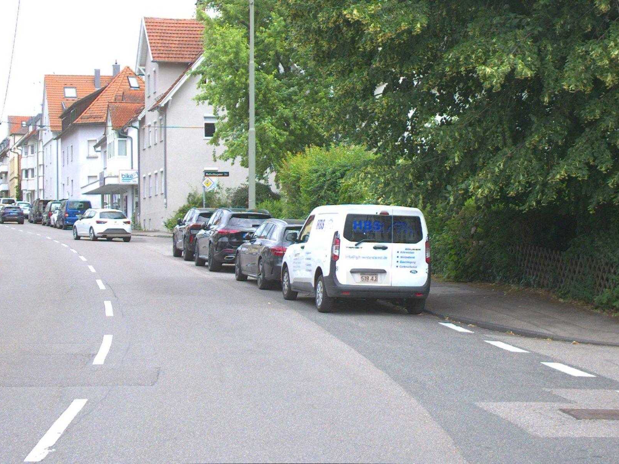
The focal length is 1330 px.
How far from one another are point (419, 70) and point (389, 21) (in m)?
1.12

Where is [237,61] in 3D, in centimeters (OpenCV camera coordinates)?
(-303, -715, 5582)

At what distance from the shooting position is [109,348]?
15.8 meters

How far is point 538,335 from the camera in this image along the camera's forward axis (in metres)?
19.6

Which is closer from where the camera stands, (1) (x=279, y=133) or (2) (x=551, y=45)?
(2) (x=551, y=45)

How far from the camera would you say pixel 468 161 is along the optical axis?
69.7 ft

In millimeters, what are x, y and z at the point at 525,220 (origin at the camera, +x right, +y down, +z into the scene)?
(4147, -207, 25531)

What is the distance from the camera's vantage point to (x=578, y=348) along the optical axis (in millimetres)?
18113

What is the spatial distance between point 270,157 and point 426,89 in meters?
32.9

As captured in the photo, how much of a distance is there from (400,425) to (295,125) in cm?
4816

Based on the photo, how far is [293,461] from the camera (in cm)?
834

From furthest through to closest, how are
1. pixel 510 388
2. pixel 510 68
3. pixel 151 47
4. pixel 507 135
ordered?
pixel 151 47 → pixel 507 135 → pixel 510 68 → pixel 510 388

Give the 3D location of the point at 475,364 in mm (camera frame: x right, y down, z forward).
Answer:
(1899, 1508, 15182)

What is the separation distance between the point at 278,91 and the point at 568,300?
3439cm

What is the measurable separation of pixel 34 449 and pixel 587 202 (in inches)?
586

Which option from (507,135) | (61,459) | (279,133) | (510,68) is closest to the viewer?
(61,459)

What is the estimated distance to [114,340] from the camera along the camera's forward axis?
55.0 feet

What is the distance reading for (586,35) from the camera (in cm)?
2068

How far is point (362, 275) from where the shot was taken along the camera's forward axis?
2116cm

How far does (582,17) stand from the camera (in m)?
20.5

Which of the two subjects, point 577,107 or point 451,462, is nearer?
point 451,462

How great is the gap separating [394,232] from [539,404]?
9722 mm

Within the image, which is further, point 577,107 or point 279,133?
point 279,133
